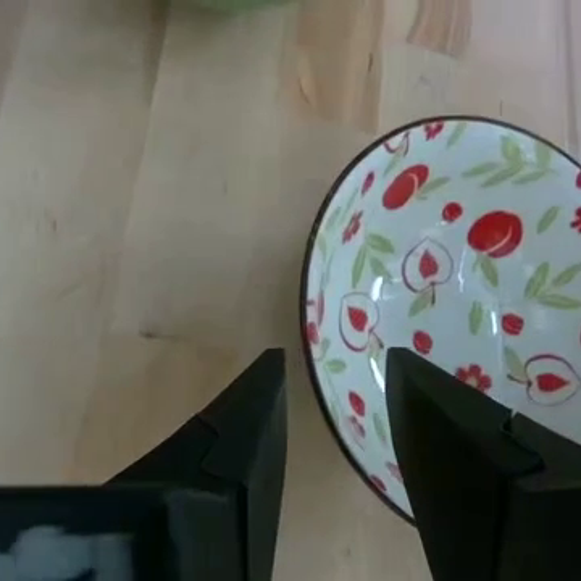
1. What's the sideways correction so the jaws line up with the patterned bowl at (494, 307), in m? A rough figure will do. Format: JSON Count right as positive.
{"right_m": 0.06}
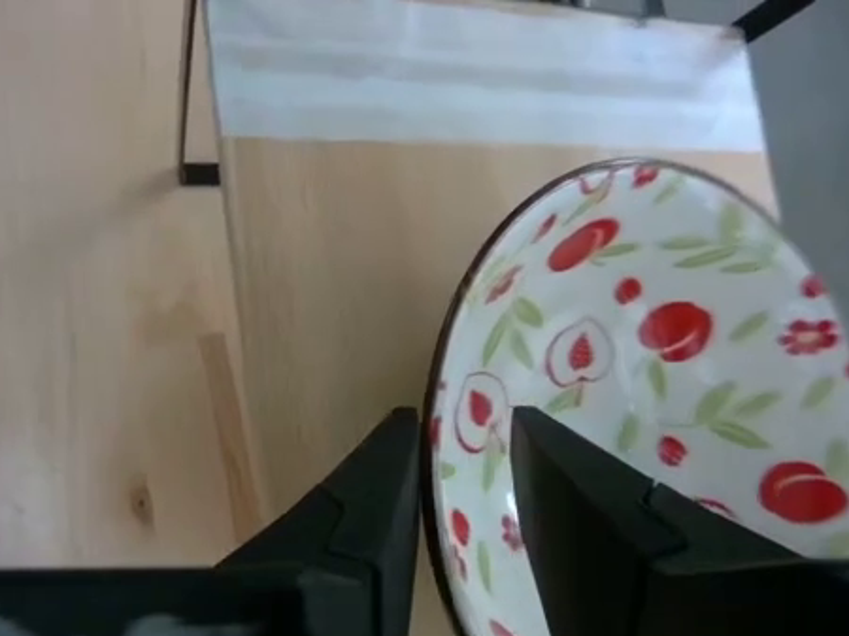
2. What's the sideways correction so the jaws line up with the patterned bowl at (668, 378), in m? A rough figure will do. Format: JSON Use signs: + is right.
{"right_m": 0.05}
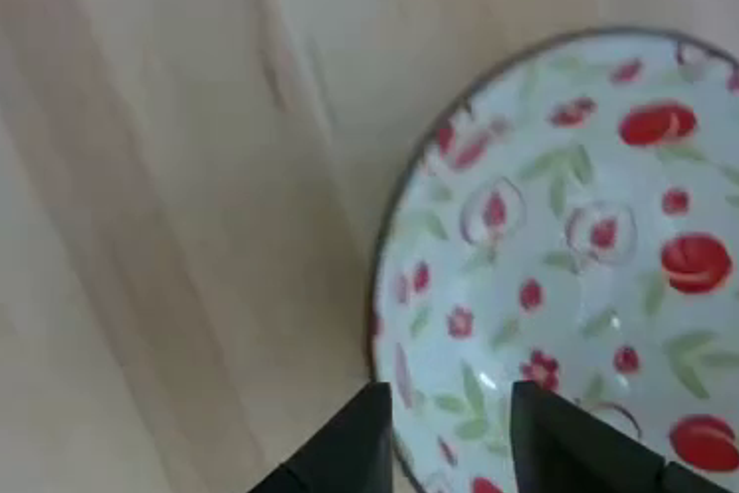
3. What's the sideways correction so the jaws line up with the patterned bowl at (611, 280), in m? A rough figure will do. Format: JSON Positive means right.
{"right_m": 0.05}
